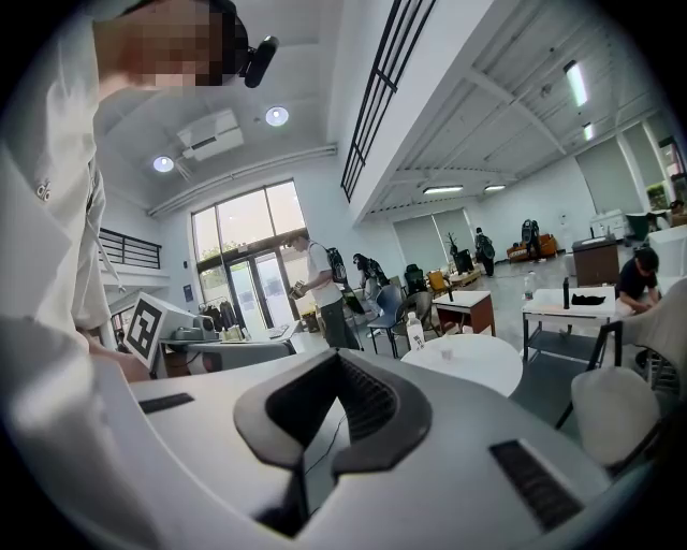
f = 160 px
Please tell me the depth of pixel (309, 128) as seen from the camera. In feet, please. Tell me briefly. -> Looks like 12.2 ft.
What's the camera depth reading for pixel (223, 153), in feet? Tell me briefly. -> I'd say 11.5 ft.
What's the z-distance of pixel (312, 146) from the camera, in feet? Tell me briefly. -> The camera is 13.1 ft from pixel (312, 146).
